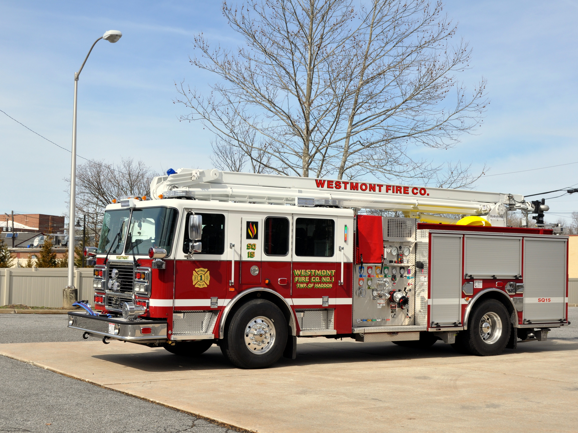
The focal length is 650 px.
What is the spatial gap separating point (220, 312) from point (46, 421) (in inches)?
144

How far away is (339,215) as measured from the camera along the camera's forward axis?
427 inches

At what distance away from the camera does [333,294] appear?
1066 cm

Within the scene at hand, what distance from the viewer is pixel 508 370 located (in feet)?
34.4

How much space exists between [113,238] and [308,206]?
3.22 metres

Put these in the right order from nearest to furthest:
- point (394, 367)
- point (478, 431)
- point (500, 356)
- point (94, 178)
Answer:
1. point (478, 431)
2. point (394, 367)
3. point (500, 356)
4. point (94, 178)

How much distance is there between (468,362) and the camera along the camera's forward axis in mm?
11445

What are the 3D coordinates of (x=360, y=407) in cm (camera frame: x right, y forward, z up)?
(81, 727, -215)

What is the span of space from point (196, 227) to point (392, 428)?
4.03 m

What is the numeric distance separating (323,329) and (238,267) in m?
1.84

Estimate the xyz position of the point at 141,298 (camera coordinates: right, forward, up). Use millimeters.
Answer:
(-2147, 9377, -1193)

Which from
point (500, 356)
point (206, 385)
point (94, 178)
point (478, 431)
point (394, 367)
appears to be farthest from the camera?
point (94, 178)

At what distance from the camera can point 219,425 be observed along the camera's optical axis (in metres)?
6.34

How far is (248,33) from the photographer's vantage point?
21374 mm

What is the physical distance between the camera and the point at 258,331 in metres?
9.86

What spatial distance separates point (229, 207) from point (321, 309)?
2279mm

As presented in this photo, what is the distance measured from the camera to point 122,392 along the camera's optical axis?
306 inches

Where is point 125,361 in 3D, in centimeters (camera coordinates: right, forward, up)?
(-267, 1048, -237)

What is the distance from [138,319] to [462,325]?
6.05 m

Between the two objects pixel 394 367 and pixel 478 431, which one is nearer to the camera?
pixel 478 431

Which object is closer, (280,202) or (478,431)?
(478,431)

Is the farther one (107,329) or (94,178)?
(94,178)

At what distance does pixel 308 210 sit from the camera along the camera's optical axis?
10.6 m
